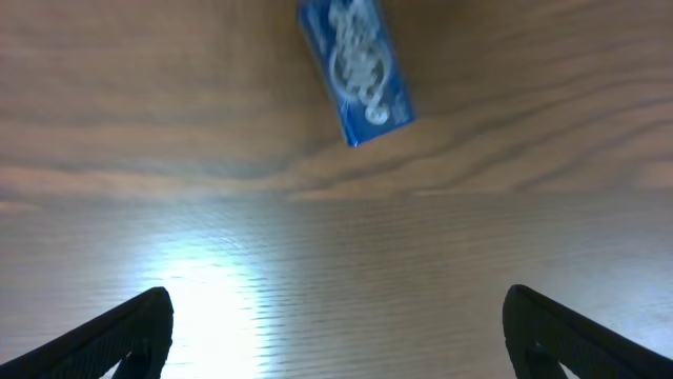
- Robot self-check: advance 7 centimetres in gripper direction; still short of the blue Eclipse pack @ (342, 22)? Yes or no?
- yes
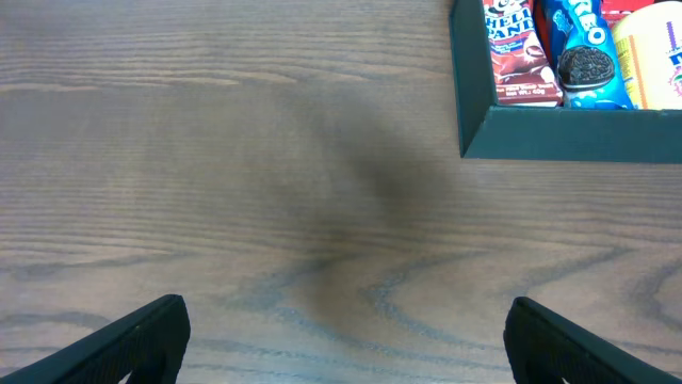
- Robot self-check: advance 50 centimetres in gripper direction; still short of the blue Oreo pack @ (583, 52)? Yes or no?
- no
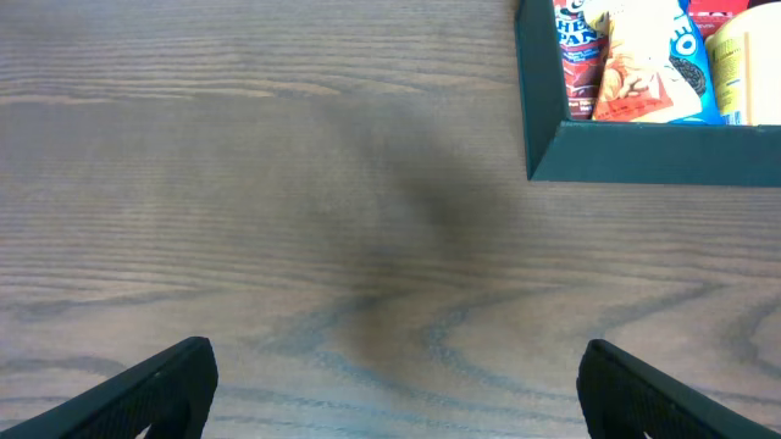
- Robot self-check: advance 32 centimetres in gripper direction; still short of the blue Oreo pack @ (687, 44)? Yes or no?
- no
